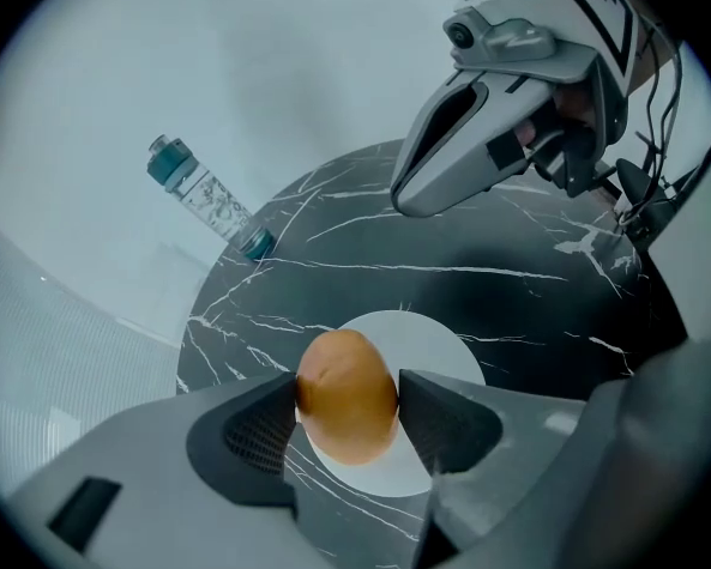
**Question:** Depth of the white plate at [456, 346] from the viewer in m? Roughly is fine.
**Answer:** 0.13 metres

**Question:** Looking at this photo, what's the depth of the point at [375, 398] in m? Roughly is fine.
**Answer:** 0.08 metres

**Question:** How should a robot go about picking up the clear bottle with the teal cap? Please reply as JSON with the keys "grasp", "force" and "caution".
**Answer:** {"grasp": "close the fingers around the middle of the clear body, across its narrow width", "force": "firm but gentle", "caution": "avoid knocking it off the edge of the table"}

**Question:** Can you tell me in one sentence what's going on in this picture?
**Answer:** A gripper holds a rounded orange-brown object over a white disc on a round black marble-patterned table, with a clear bottle with teal ends at the table's edge and another robot gripper nearby.

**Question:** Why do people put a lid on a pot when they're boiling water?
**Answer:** To trap heat so it boils faster

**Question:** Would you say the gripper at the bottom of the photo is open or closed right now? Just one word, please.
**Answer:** Closed

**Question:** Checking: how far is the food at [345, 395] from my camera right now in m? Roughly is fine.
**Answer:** 0.08 metres

